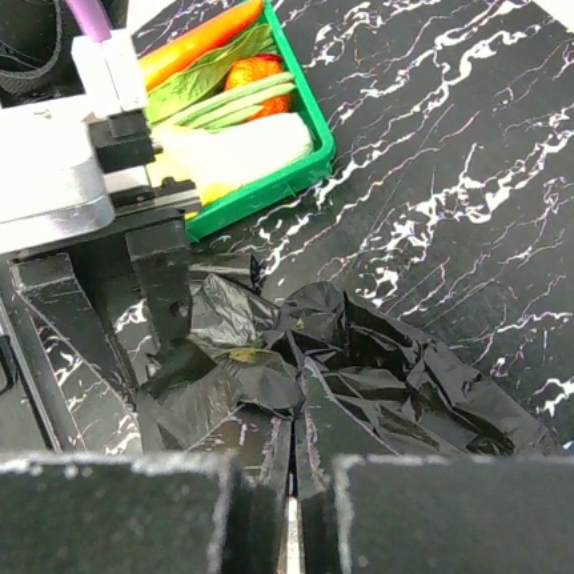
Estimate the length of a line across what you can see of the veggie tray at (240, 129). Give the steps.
Real size ~ 22.4 cm
Edge pixels: (183, 34), (264, 207)
Size in pixels = sqrt((264 - 183)**2 + (207 - 34)**2) = 191 px
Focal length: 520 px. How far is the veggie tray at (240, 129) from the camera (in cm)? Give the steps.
Distance from the camera = focal length * real size / size in pixels = 520 * 22.4 / 191 = 61.0 cm
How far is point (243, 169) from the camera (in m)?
0.550
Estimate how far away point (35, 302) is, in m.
0.198
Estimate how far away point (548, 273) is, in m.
0.496
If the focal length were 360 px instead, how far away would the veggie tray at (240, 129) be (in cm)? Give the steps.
Distance from the camera = focal length * real size / size in pixels = 360 * 22.4 / 191 = 42.2 cm
